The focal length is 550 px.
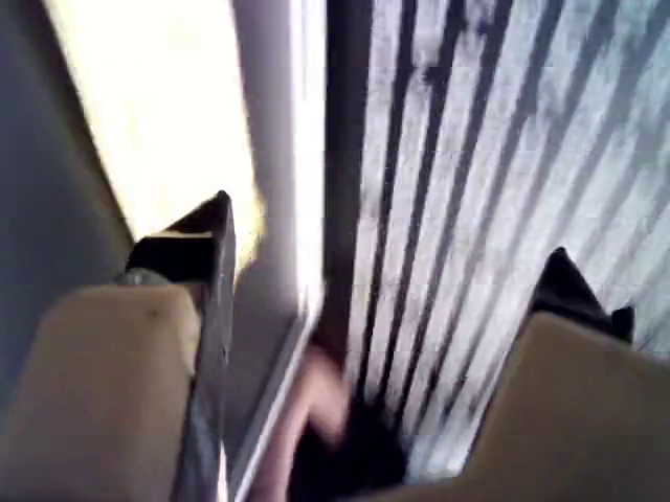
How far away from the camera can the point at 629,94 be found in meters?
0.527

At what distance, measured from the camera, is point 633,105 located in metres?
0.533

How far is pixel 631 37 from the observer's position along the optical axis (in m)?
0.489

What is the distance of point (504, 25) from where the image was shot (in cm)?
51.9

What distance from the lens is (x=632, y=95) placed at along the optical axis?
1.729 feet
